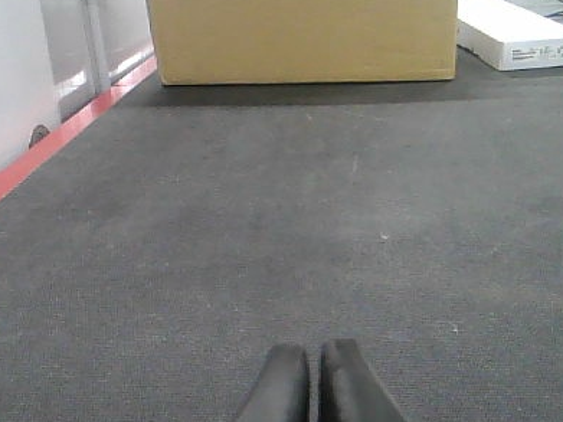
how much further is pixel (402, 163) than pixel (481, 346) from the cam
Tell me briefly. Answer: Pixel (402, 163) is farther by 0.303 m.
how far is it pixel (533, 52) to pixel (481, 346)
Tell me briefly. Answer: Around 0.773 m.
What is the distance between the camera and pixel (403, 110)? Tell me briefly. Answer: Close to 0.916 m.
Estimate the camera's range to pixel (218, 206). Tell me briefly. Answer: It's about 0.654 m away.
